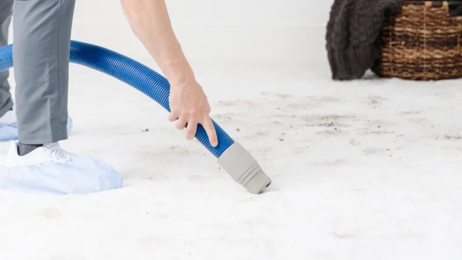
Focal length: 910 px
Prompt: teleop here, will the hose nozzle at <243, 169> fit between the pads at 0.088 m open? Yes or no?
Response: Yes.

